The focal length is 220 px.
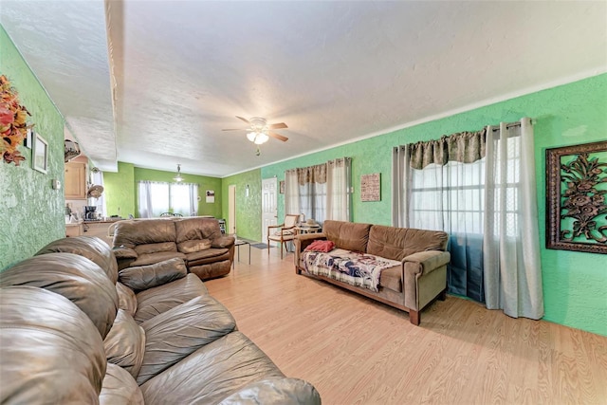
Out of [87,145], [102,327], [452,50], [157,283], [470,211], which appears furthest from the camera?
[87,145]

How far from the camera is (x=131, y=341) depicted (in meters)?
1.09

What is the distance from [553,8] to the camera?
1347 mm

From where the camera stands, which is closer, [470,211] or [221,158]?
[470,211]

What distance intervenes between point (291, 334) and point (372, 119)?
2.78m

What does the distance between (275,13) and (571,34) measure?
82.4 inches

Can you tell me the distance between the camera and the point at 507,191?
236cm

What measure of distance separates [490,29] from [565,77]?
1.27 meters

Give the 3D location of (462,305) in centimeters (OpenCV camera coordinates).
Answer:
(183, 119, 251)

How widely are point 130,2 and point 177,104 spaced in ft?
4.50

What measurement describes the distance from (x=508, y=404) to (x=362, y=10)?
101 inches

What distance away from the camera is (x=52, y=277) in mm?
947

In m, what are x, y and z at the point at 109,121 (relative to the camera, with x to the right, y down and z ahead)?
(-2.35, -0.98, 2.63)

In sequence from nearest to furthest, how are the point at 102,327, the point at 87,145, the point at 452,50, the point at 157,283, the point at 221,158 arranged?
the point at 102,327 → the point at 452,50 → the point at 157,283 → the point at 87,145 → the point at 221,158

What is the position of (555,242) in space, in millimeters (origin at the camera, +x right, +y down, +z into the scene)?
(2458, 389, 2123)

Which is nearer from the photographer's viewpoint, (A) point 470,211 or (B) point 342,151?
(A) point 470,211

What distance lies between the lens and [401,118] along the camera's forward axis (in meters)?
2.97

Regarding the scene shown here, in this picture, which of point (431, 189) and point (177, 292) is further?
point (431, 189)

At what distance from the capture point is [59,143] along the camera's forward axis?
2.19 m

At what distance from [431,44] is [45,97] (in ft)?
10.2

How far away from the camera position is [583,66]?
1.89m

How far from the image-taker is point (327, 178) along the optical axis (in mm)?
4340

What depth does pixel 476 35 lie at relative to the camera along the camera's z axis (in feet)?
5.09
